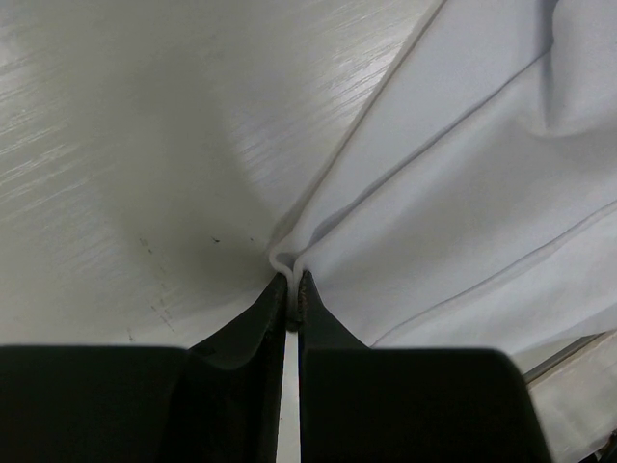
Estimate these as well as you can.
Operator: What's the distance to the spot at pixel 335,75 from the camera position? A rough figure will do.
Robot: 4in
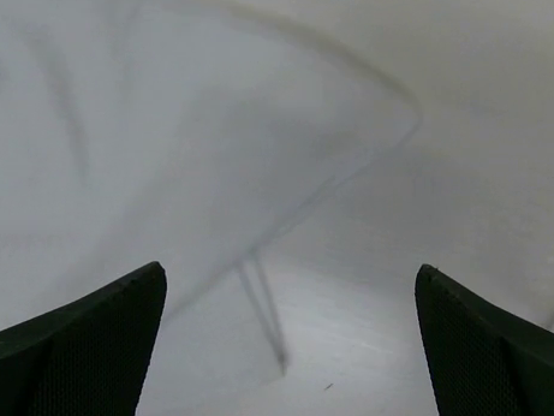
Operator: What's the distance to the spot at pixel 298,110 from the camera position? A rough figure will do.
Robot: 11in
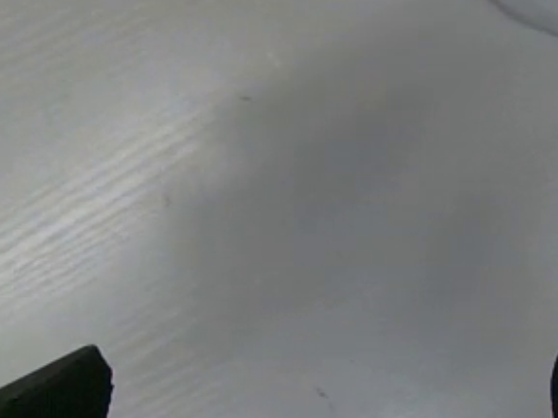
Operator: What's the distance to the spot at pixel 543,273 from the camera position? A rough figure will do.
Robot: 12in
